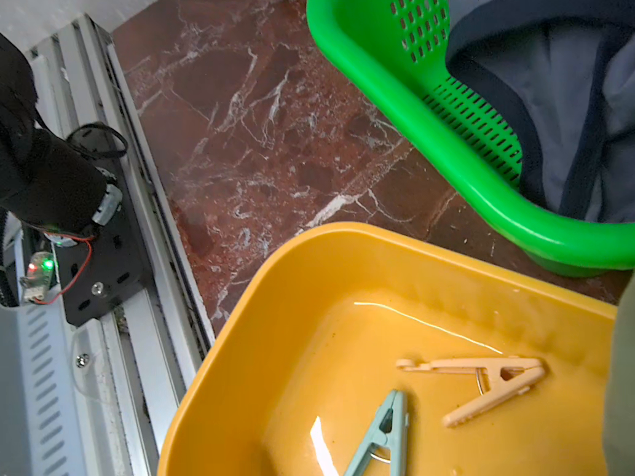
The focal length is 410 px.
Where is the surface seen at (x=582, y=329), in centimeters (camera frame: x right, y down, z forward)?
(11.5, 3.7, 16.0)

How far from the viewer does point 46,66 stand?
568 mm

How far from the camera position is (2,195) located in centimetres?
32.1

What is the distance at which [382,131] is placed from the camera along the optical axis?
32.7 cm

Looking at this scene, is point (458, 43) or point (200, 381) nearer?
point (200, 381)

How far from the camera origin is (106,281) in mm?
349

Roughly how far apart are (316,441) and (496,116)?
236mm

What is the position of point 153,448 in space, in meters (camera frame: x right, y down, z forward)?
(-0.105, 0.130, 0.283)

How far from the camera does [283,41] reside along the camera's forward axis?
1.400 feet

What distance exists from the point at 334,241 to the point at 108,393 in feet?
0.655

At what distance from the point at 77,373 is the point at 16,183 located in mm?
127

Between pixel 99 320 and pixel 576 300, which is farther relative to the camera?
pixel 99 320

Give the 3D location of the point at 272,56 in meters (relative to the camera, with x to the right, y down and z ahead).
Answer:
(-0.037, -0.157, 0.423)

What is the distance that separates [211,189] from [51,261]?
0.140 meters

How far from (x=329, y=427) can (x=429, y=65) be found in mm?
257

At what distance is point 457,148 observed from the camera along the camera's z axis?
0.173 meters

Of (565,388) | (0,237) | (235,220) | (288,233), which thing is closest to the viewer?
(565,388)

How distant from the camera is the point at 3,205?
13.26 inches

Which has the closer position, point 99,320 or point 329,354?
point 329,354

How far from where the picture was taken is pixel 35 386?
0.337 metres

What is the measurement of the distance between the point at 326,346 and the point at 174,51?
368 millimetres

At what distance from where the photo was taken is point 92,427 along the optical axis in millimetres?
299

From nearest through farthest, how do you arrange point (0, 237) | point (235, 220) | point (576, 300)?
1. point (576, 300)
2. point (235, 220)
3. point (0, 237)
